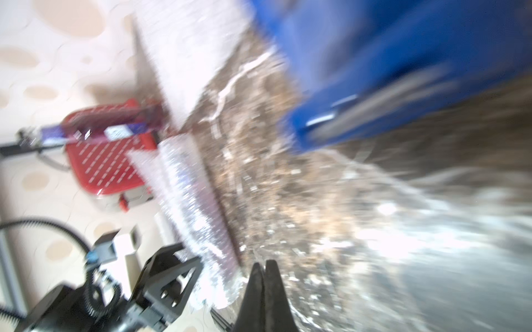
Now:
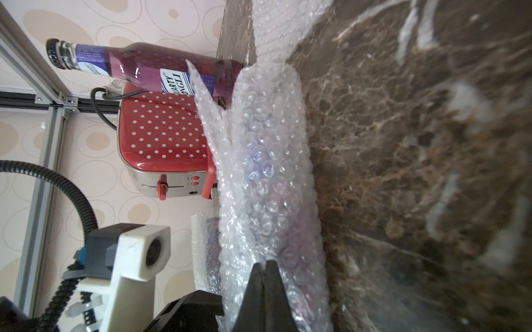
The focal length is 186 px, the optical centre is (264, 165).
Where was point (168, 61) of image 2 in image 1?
[108, 122]
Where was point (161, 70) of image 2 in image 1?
[105, 131]
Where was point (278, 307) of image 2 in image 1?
on the gripper
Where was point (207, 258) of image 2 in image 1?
[174, 238]
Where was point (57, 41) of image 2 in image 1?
[23, 131]
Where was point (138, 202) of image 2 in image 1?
[99, 222]
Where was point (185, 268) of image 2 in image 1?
hidden
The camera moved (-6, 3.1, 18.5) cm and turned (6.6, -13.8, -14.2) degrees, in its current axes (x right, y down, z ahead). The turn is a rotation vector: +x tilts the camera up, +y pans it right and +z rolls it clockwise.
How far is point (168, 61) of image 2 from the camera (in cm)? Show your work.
Match in image 1: (108, 122)
Lens distortion: small, but non-square pixels can throw off triangulation
Depth by eye ≈ 23.4 cm
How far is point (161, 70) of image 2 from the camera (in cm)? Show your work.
Match in image 1: (105, 131)
Lens distortion: small, but non-square pixels can throw off triangulation
Depth by eye ≈ 23.1 cm
